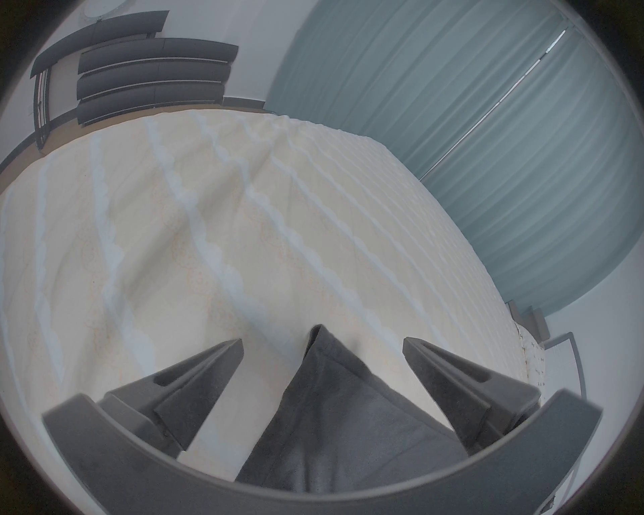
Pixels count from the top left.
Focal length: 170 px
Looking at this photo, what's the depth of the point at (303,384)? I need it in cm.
10.4

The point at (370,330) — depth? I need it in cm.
15.5

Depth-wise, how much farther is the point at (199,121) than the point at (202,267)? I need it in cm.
7.5

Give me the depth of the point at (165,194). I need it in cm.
11.3

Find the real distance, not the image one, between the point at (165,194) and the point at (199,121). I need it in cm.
17.0

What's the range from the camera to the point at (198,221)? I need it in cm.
12.1

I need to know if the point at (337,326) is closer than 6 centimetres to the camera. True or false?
False.

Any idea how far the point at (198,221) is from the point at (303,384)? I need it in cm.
14.7

